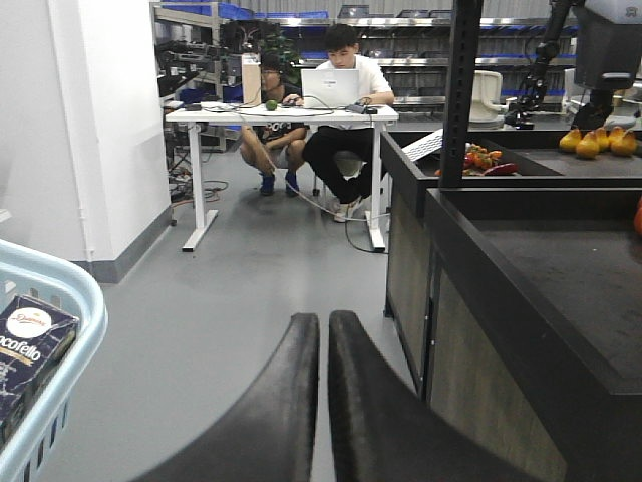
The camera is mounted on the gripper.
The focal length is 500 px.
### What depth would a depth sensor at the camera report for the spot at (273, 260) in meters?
2.64

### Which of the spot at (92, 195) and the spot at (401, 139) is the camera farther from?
spot at (92, 195)

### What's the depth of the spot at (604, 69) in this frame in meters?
2.21

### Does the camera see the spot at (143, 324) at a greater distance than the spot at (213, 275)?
No.

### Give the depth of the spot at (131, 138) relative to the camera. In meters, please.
2.54

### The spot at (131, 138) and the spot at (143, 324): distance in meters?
1.02

